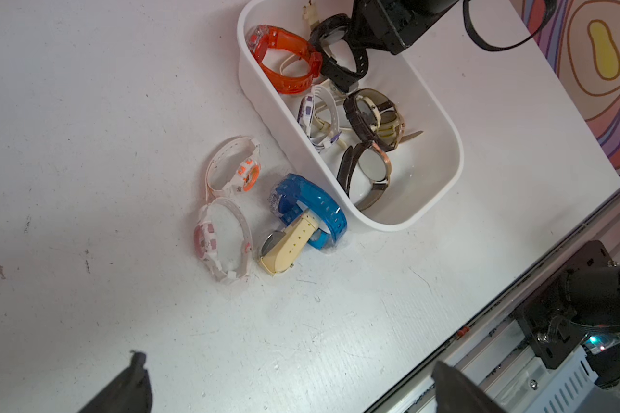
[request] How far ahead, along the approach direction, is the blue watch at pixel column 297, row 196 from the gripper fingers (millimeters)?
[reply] about 191 mm
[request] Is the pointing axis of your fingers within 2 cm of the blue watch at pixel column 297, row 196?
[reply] nope
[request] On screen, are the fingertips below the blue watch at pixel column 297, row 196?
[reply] yep
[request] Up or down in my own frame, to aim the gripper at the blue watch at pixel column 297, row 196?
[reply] down
